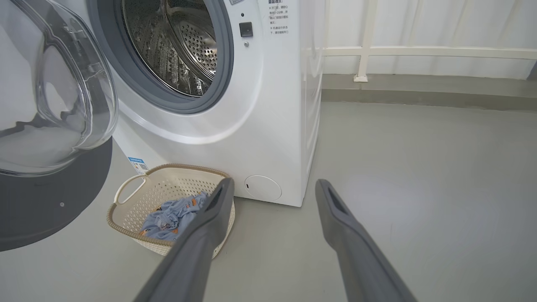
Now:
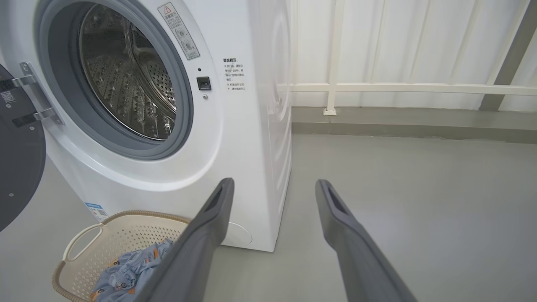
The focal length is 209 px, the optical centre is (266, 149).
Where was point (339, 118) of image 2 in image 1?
[370, 85]
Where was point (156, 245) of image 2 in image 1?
[193, 196]
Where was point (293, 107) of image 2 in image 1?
[322, 73]
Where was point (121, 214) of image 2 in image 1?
[161, 166]
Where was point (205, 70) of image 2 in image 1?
[248, 15]
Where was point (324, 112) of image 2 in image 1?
[355, 78]
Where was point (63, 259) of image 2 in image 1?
[115, 202]
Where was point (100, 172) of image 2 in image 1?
[143, 126]
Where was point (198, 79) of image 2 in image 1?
[240, 24]
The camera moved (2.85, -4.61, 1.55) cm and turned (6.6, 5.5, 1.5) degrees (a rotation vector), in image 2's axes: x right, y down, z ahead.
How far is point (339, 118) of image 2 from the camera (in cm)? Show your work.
Match in image 1: (370, 85)
Lens distortion: small
Without the rotation = (370, 85) rotated by (-6.6, -5.5, -1.5) degrees = (342, 110)
Disparity in y = 110 - 118 = -8 px, too small to triangulate
Depth ≈ 110.1 cm
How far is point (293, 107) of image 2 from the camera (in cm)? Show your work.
Match in image 1: (322, 73)
Lens distortion: small
Without the rotation = (322, 73) rotated by (-6.6, -5.5, -1.5) degrees = (298, 99)
Disparity in y = 99 - 107 = -8 px, too small to triangulate
Depth ≈ 123.5 cm
